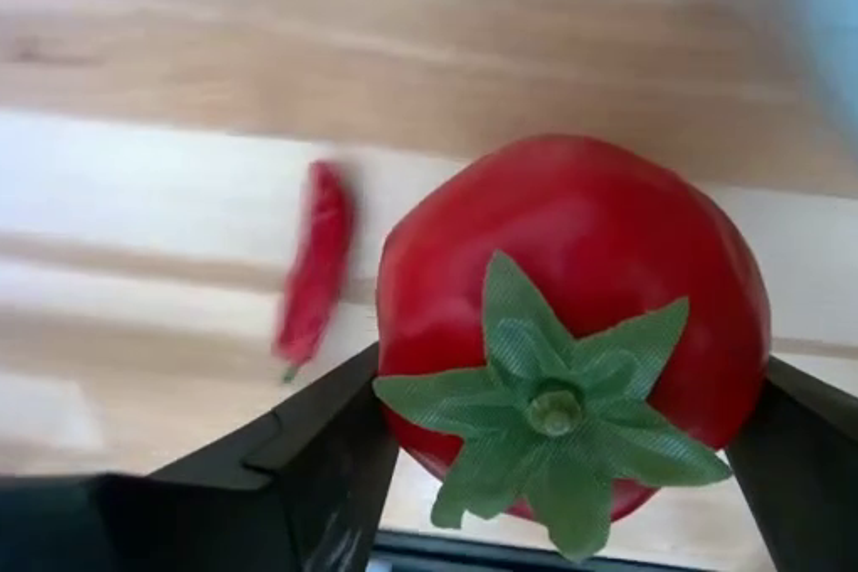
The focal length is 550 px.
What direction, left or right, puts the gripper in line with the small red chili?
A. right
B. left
B
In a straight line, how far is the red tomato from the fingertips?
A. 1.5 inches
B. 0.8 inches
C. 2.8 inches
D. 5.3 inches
A
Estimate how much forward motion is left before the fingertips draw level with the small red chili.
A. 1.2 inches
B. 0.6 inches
A
